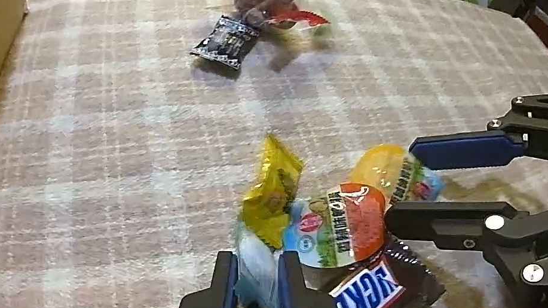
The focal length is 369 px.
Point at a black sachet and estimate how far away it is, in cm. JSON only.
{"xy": [222, 46], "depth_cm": 20.2}
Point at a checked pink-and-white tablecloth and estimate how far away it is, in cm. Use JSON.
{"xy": [98, 104], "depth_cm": 17.2}
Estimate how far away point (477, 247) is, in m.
0.118
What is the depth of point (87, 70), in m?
0.184
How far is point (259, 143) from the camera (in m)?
0.179
